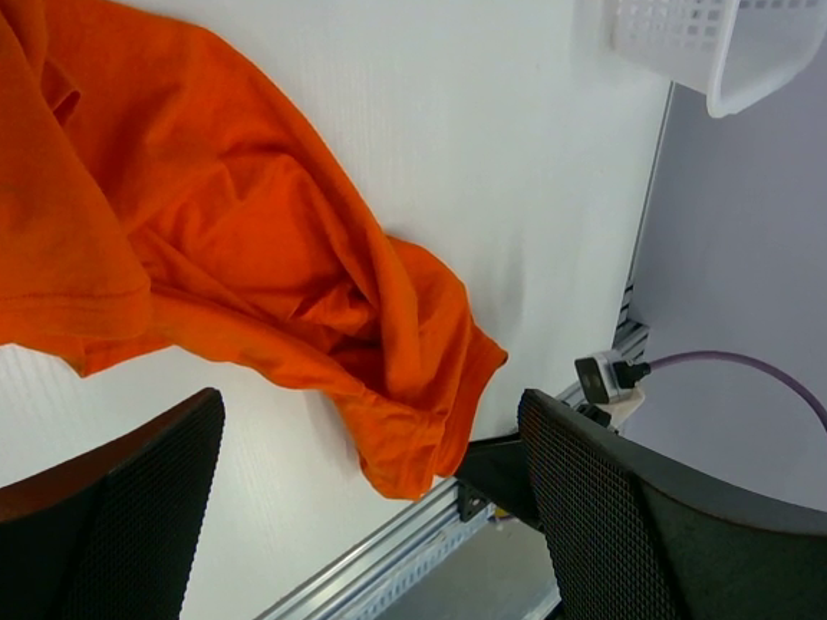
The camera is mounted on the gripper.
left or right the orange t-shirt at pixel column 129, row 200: left
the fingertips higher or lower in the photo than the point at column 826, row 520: higher
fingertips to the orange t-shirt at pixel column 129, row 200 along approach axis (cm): 12.0
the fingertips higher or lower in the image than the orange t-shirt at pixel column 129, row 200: lower
